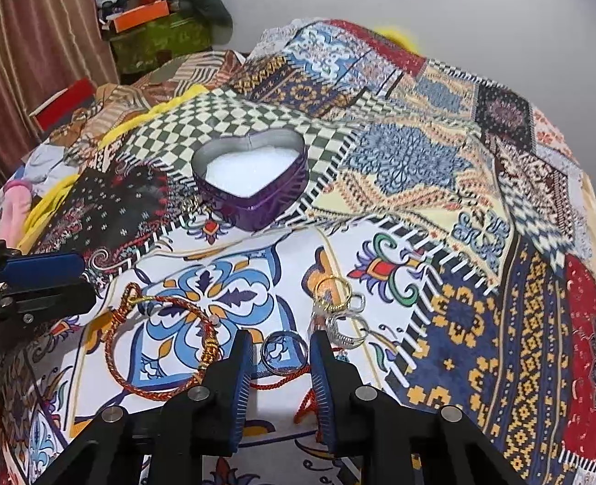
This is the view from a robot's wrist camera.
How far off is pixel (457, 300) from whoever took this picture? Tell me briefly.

In camera coordinates, pixel (457, 300) has a depth of 15.2 centimetres.

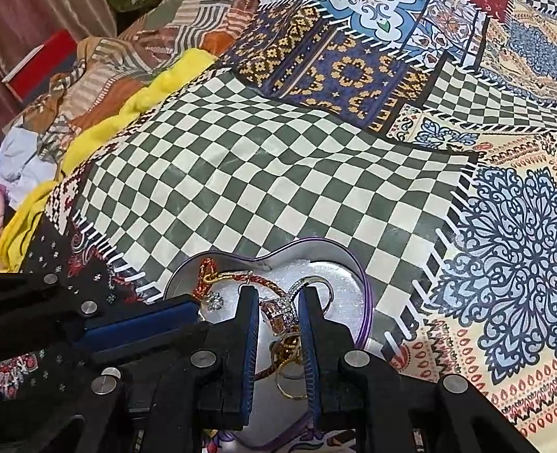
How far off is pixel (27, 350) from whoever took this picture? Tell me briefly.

In camera coordinates, pixel (27, 350) has a depth of 9.5 centimetres.

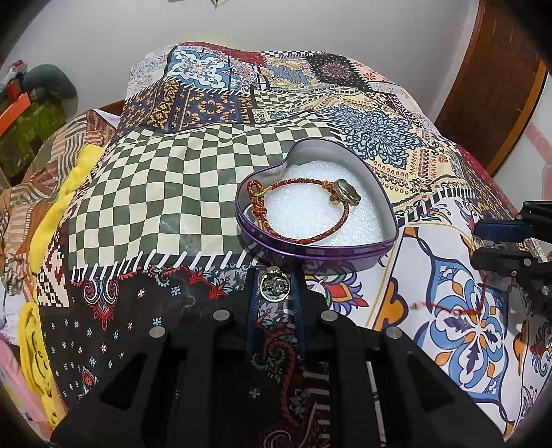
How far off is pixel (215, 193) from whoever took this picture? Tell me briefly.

In camera coordinates, pixel (215, 193) has a depth of 16.0 centimetres.

